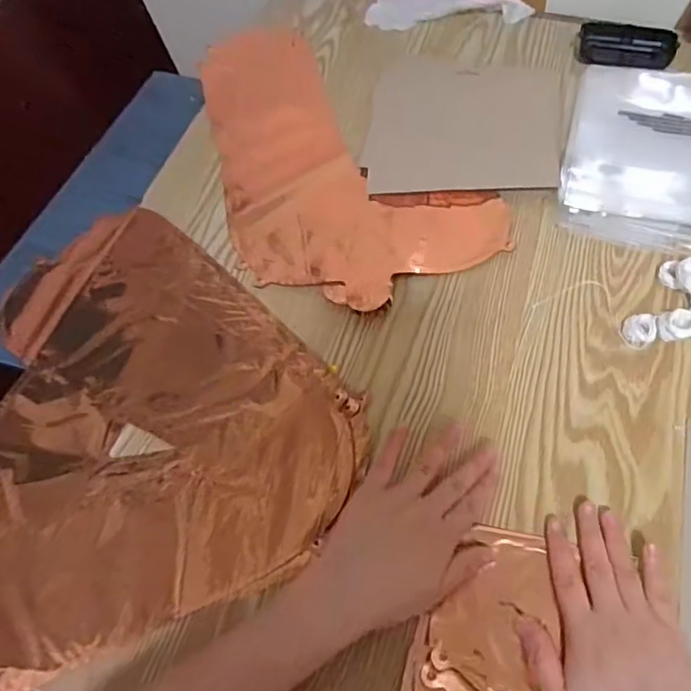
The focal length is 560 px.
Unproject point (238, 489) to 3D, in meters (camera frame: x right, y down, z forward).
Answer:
(-0.076, 0.109, 0.450)

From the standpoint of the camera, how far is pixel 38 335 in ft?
1.862

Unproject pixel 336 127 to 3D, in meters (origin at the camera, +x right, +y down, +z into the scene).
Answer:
(-0.007, -0.250, 0.647)

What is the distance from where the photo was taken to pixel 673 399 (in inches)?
16.47

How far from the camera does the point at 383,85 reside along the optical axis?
63.9 cm

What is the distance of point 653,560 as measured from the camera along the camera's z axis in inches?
13.79

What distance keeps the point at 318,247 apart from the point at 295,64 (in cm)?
29.9

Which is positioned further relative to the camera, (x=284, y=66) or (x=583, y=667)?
(x=284, y=66)

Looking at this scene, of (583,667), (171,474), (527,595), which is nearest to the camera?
(583,667)

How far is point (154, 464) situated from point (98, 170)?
1.247ft

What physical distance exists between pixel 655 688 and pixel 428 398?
246 mm

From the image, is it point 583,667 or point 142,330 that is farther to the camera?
point 142,330

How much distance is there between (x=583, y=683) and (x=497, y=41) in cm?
67.9

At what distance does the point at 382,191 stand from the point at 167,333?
24.5 cm

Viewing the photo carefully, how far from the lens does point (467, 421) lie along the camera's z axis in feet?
1.437

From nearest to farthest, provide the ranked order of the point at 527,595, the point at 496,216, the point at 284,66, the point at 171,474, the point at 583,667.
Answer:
the point at 583,667 → the point at 527,595 → the point at 171,474 → the point at 496,216 → the point at 284,66

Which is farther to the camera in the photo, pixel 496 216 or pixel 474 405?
pixel 496 216

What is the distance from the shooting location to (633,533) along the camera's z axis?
0.376 metres

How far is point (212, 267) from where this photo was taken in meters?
0.563

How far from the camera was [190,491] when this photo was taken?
17.94 inches

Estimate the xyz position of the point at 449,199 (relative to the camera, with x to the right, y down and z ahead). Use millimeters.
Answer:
(107, -148, 554)

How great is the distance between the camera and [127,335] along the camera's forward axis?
21.39 inches

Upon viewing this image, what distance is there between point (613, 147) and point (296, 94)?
1.213 feet
